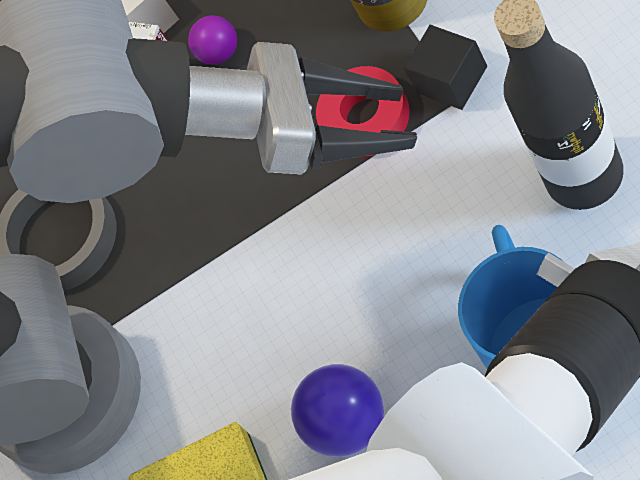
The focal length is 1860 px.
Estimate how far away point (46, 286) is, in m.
1.355
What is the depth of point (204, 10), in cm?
156.2
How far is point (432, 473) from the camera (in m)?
0.849
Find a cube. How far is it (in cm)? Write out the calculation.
Pixel: (446, 66)
Edge pixels: (415, 48), (476, 84)
Apparent size = sqrt((476 - 415)^2 + (84 - 48)^2) = 71 px
Physical size: about 5.6 cm
Distance = focal length * physical size / apparent size = 1860 * 5.6 / 71 = 146.7 cm
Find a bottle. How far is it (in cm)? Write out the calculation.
Pixel: (557, 110)
Edge pixels: (513, 118), (593, 86)
Apparent size = sqrt((593 - 513)^2 + (118 - 86)^2) = 86 px
Physical size: about 5.8 cm
Distance = focal length * physical size / apparent size = 1860 * 5.8 / 86 = 125.4 cm
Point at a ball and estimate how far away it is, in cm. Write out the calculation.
Pixel: (336, 410)
Edge pixels: (313, 449), (358, 370)
Apparent size = sqrt((358 - 313)^2 + (449 - 370)^2) = 91 px
Physical size: about 6.4 cm
Distance = focal length * physical size / apparent size = 1860 * 6.4 / 91 = 130.8 cm
